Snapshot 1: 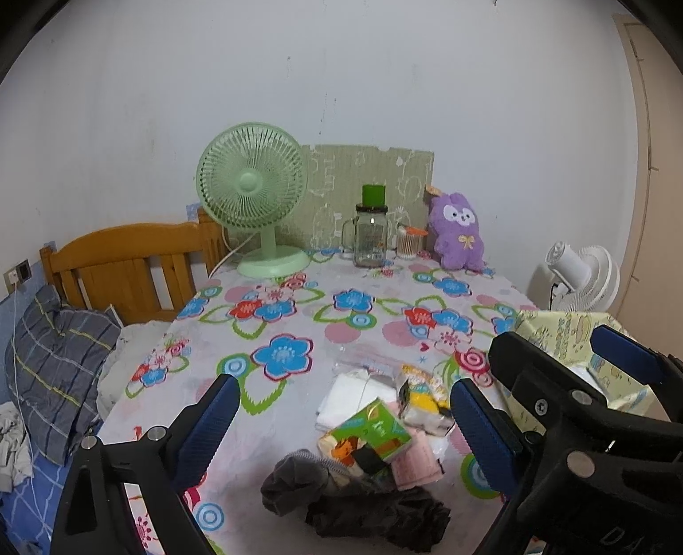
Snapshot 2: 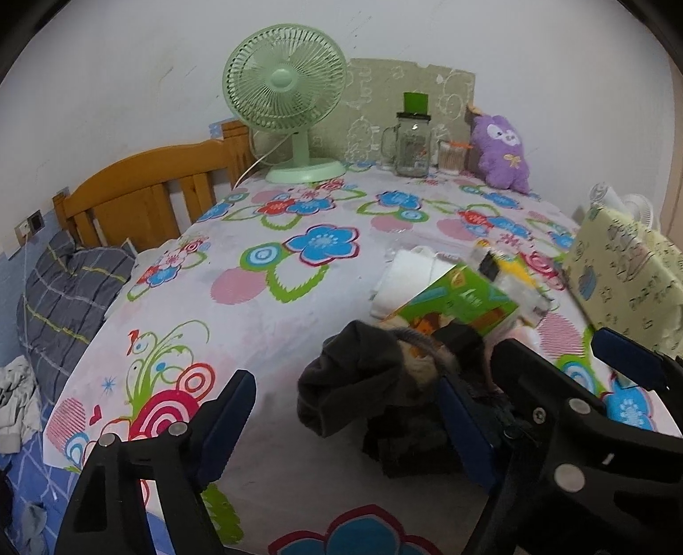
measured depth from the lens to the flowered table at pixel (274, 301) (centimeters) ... 21.9
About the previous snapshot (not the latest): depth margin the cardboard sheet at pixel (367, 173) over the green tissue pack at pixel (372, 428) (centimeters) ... 47.4
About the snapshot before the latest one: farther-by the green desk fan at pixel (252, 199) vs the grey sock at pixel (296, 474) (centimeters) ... 31.7
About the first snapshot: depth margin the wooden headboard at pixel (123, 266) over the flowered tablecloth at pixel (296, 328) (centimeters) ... 27.7
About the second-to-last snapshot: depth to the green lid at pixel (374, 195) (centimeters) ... 56.9
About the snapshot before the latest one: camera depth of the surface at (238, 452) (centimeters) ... 20.7
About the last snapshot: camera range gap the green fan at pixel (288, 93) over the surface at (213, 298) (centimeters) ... 14.6
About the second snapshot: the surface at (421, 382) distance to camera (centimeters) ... 12.6
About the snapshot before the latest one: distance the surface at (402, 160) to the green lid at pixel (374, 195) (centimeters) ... 18.2
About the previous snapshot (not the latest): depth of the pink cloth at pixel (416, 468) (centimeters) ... 17.5
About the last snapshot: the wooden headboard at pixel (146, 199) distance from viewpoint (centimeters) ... 66.2
